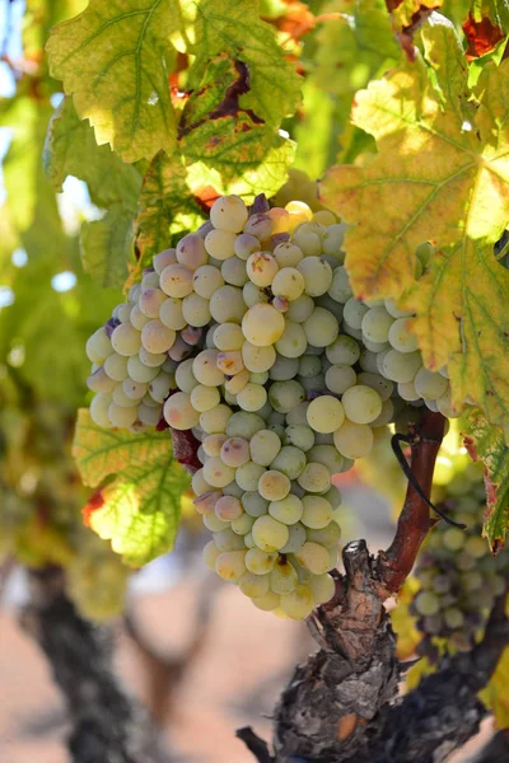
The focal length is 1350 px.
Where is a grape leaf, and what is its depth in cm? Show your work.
Location: (102, 192)
Endpoints: (64, 99), (125, 279)
Size in the image = √((125 - 64)² + (279 - 99)²) = 190 px
Actual size ≈ 9.2 cm
Distance = focal length · actual size / size in the image = 1350 · 9.2 / 190 = 65.4 cm
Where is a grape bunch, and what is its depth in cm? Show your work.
Location: (262, 387)
Endpoints: (228, 196), (300, 616)
Size in the image = √((300 - 228)² + (616 - 196)²) = 426 px
Actual size ≈ 16.8 cm
Distance = focal length · actual size / size in the image = 1350 · 16.8 / 426 = 53.2 cm
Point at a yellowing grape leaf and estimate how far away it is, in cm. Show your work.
Location: (131, 488)
Endpoints: (85, 410), (159, 555)
Size in the image = √((159 - 85)² + (555 - 410)²) = 163 px
Actual size ≈ 7.6 cm
Distance = focal length · actual size / size in the image = 1350 · 7.6 / 163 = 62.9 cm
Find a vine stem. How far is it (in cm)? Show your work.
Location: (412, 506)
Endpoints: (386, 598), (435, 413)
Size in the image = √((435 - 386)² + (598 - 413)²) = 191 px
Actual size ≈ 8.0 cm
Distance = focal length · actual size / size in the image = 1350 · 8.0 / 191 = 56.5 cm
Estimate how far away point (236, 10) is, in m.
0.590
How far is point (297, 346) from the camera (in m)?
0.528
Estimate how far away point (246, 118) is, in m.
0.594
